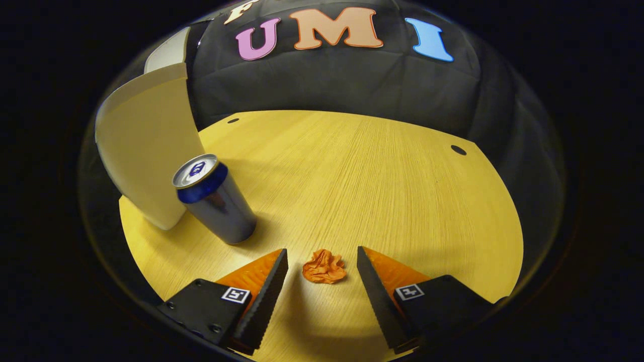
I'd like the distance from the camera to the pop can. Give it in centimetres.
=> 12.2
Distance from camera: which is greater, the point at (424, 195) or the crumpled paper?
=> point at (424, 195)
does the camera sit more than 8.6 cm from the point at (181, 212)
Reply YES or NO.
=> YES.
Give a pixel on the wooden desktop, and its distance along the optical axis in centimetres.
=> (382, 191), 22.3 cm
